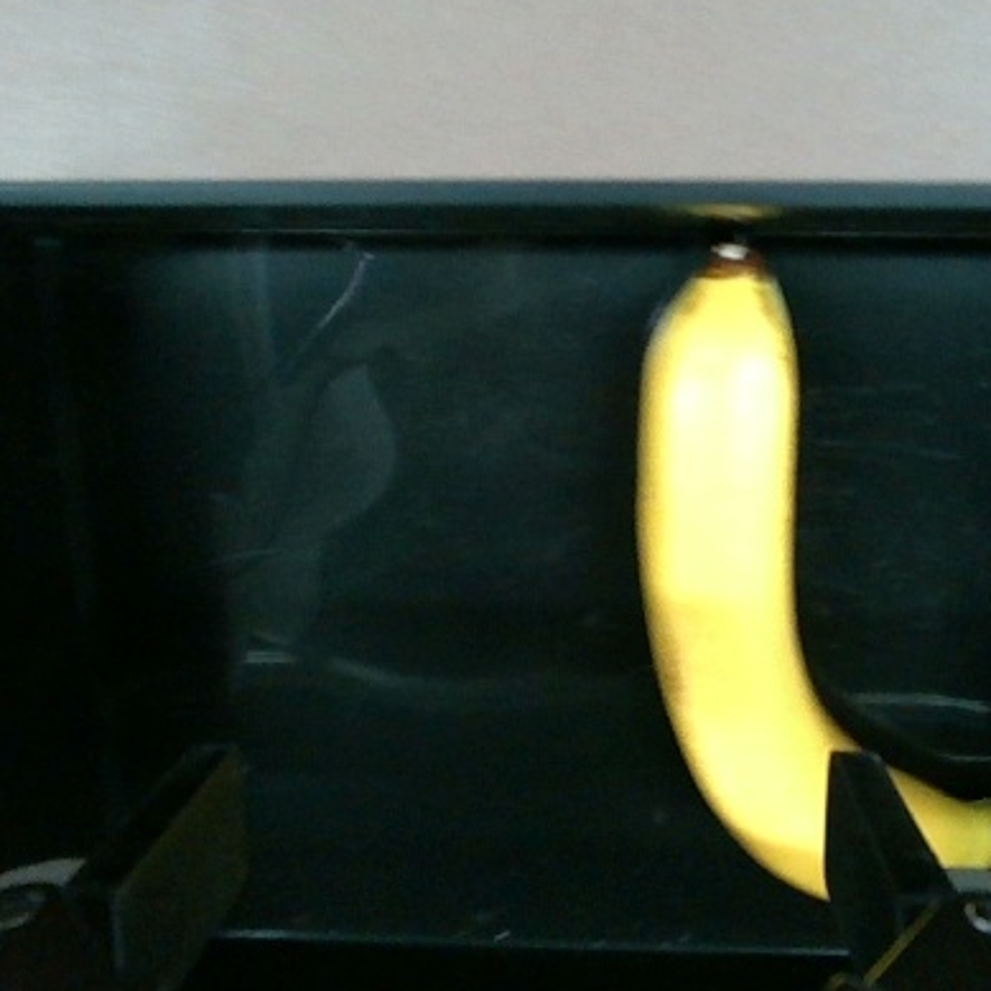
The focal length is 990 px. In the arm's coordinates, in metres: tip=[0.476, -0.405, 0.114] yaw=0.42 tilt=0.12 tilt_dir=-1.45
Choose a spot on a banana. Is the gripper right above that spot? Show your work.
Banana: at (755, 732)
Spot straight below the gripper: (574, 568)
Error right in the image ≈ 0.046 m
Error up in the image ≈ -0.027 m
Image right, in the arm's axes = (cos(yaw), sin(yaw)) = (cos(0.42), sin(0.42)) = (0.913, 0.408)
Image up, in the arm's axes = (-sin(yaw), cos(yaw)) = (-0.408, 0.913)
Move = error right × image right + error up × image up = 0.046 × (0.913, 0.408) + (-0.027) × (-0.408, 0.913) = (0.053, -0.006) m
Target = tip + move = (0.476, -0.405) + (0.053, -0.006) = (0.529, -0.411) m
Length of the move = √(0.053² + (-0.006)²) = 0.053 m
Lined up (within 0.02 m)? 0.053 ≥ 0.02, so no
